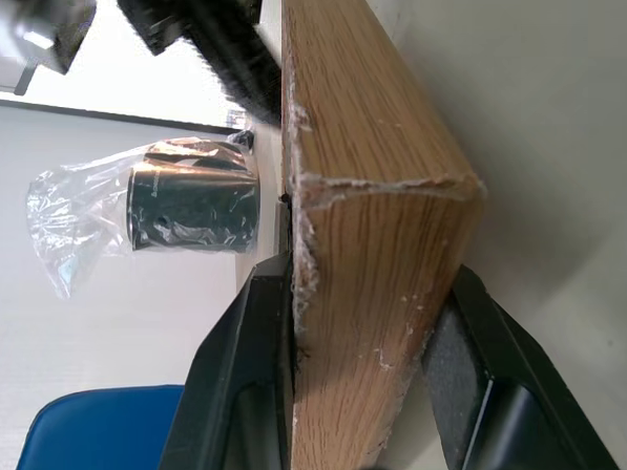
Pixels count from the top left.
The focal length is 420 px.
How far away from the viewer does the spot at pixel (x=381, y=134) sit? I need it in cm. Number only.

6.9

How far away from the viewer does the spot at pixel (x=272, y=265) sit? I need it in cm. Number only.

8.8

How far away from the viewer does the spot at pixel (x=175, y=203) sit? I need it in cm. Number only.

50.1

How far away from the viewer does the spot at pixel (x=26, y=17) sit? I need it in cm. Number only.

16.9

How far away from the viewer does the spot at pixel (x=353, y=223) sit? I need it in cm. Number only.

6.2

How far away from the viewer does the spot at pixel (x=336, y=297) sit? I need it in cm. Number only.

7.0

